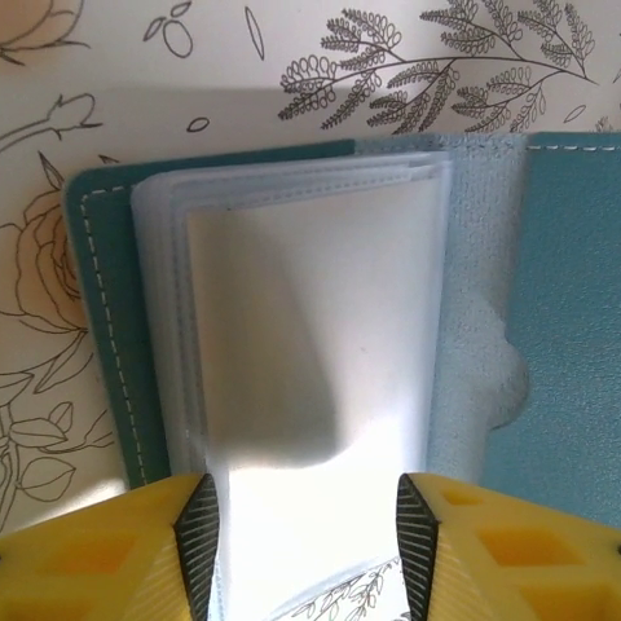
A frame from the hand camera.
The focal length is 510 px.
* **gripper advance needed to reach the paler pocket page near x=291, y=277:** 2.6 cm
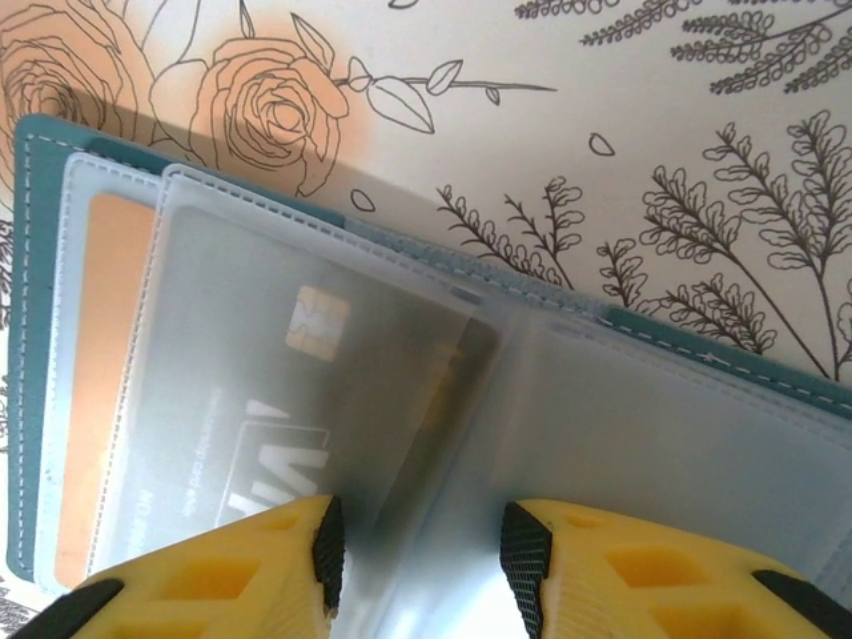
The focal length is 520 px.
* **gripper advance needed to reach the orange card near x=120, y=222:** 1.3 cm
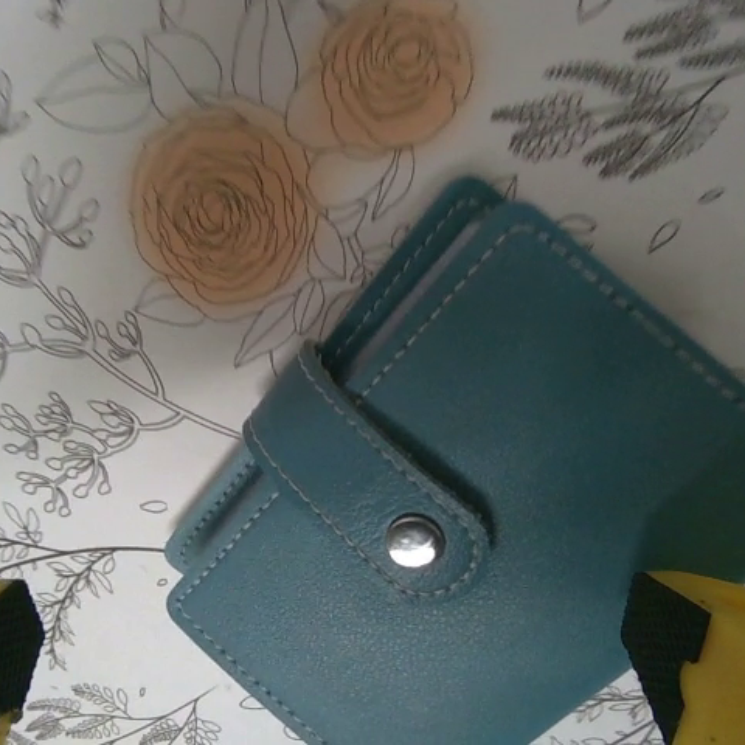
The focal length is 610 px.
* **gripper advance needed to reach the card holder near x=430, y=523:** 1.3 cm
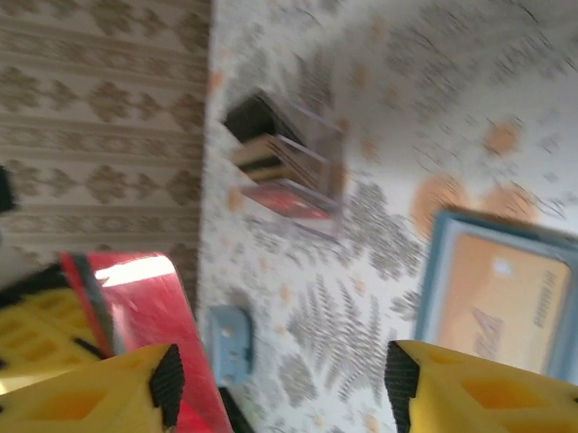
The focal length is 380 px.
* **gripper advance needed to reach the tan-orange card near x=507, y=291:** 7.6 cm
